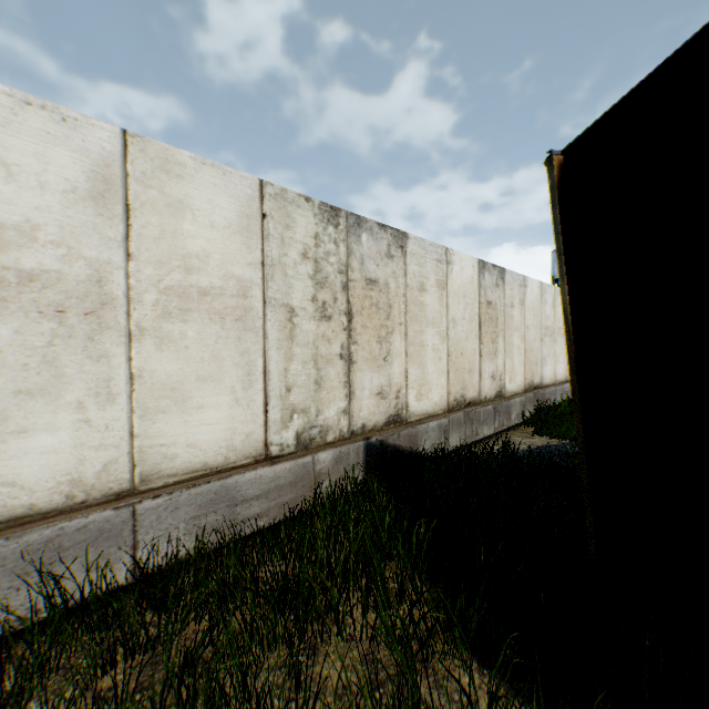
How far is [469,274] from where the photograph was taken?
22.6 ft

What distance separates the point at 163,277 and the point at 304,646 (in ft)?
9.64

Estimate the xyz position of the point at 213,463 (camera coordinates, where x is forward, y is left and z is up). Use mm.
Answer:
(3361, 1339, -1035)

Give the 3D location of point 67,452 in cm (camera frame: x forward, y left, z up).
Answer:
(260, 211, -72)

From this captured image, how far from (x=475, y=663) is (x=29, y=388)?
138 inches

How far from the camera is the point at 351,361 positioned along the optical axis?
4.64 metres

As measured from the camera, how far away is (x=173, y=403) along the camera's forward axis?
311cm

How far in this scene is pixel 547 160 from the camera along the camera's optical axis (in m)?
2.45

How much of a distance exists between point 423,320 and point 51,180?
4694mm

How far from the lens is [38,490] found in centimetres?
249

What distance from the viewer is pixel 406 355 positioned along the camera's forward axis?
5.47m

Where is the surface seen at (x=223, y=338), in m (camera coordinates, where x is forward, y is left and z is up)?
(3.42, 1.27, 0.16)

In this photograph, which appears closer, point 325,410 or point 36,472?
point 36,472

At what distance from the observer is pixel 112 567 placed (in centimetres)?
266

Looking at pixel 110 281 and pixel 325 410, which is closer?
pixel 110 281

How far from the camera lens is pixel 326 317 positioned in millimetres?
4332

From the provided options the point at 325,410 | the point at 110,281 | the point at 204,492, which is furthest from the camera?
the point at 325,410

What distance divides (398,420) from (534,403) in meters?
5.74

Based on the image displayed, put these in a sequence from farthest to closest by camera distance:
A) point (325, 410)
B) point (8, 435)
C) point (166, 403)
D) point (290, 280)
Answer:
point (325, 410) > point (290, 280) > point (166, 403) > point (8, 435)

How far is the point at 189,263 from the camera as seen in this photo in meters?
3.20

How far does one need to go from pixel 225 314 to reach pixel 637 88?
11.1 feet

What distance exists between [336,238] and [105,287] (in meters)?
2.57

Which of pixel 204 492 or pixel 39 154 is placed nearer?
pixel 39 154
